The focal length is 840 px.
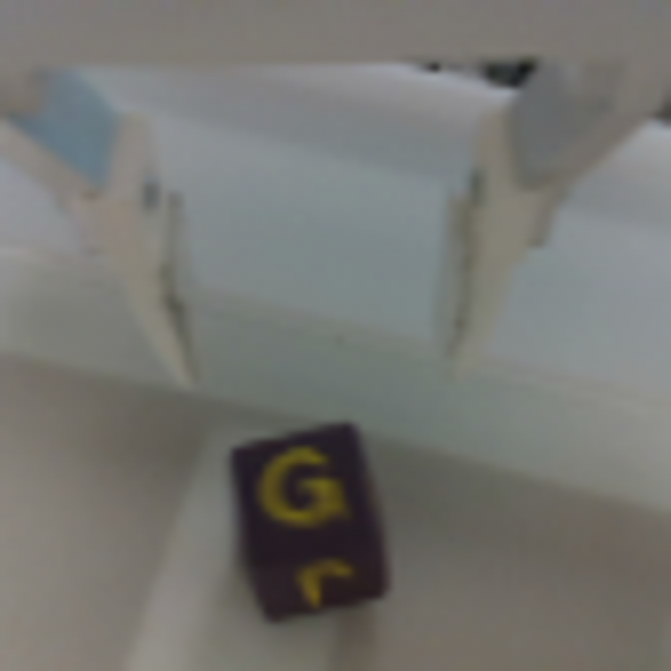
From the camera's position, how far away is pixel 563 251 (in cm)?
26.5

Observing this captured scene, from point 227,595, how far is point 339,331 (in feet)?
0.33

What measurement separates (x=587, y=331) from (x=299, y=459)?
0.12 meters

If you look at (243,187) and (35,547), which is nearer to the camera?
(35,547)

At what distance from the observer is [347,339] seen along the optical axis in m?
0.29

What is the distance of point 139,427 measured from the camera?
262 mm

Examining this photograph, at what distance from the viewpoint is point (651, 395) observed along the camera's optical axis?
0.957 feet

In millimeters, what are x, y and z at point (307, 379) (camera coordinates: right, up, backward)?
(-12, -14, -283)

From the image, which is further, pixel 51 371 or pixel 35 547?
pixel 51 371

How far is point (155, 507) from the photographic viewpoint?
245 mm

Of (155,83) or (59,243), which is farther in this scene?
(59,243)

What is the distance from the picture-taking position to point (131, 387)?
0.27 metres

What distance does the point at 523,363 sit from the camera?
0.967 ft

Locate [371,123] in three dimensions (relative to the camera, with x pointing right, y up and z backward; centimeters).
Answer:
(0.8, 6.3, -24.9)

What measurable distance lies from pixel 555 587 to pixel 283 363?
0.11 metres

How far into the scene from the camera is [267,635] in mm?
224

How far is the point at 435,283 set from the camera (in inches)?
11.14

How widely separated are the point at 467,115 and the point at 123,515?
15.1 centimetres

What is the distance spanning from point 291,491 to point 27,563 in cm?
7.6

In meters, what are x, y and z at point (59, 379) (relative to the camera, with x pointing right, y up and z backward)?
(-0.090, -0.014, -0.269)

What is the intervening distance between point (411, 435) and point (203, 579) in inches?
3.20
